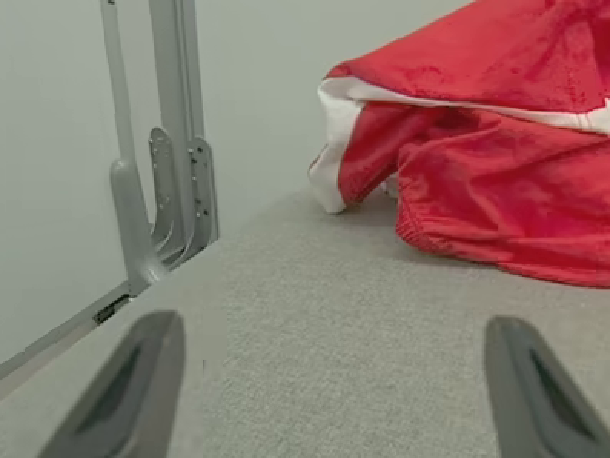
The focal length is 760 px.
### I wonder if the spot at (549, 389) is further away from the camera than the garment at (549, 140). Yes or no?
no

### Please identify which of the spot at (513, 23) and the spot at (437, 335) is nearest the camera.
spot at (437, 335)

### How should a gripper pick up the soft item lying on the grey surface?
Pinch a raised fold or edge gently and lift it slowly so it doesn't snag.

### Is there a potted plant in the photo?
No, there is no potted plant in view.

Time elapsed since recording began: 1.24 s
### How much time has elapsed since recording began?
1.24 seconds

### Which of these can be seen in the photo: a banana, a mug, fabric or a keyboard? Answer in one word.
Fabric

